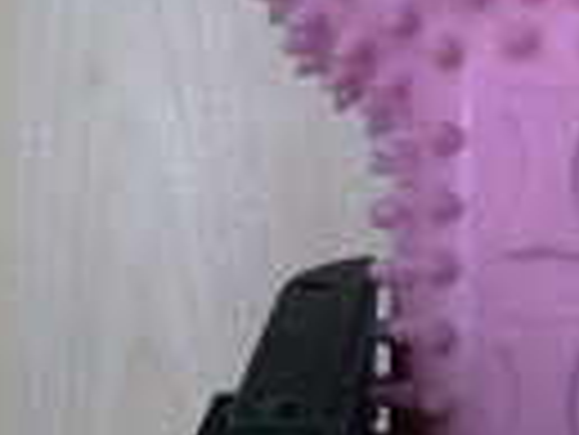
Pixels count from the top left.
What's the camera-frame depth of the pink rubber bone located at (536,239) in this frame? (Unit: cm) 7.1 centimetres
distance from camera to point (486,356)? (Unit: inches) 2.8 inches
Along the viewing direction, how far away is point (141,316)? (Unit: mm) 183 millimetres
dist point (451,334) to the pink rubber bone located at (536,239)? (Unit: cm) 0.9 centimetres
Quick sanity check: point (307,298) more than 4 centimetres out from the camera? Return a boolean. True
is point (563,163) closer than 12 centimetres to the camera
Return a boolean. True
